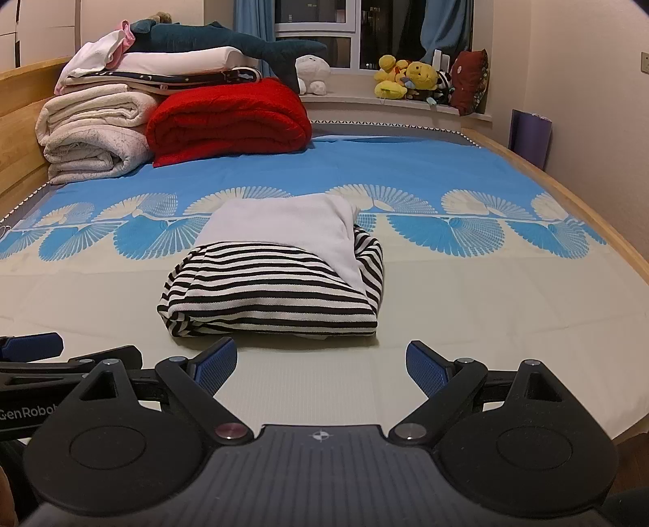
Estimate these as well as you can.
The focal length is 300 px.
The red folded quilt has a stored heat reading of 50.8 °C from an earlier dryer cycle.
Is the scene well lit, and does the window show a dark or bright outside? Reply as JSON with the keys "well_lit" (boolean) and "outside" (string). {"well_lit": true, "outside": "dark"}
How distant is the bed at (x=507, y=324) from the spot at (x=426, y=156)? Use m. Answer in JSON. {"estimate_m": 0.80}
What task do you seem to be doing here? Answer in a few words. Folding laundry or bedding
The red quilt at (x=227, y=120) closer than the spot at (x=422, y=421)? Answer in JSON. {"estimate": false}
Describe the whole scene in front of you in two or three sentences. A bed with a blue and cream fan-patterned cover fills most of the view, with a folded black-and-white striped fabric and a plain pale piece lying in the middle. Folded blankets, including a bright red one, are piled at the back left, and plush toys sit on the windowsill behind. Black gripper parts with dark blue pads are visible along the bottom edge.
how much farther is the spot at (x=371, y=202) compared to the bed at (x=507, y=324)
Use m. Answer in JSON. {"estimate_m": 0.30}
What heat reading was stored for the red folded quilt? The stored heat reading for the red folded quilt is 50.8 °C.
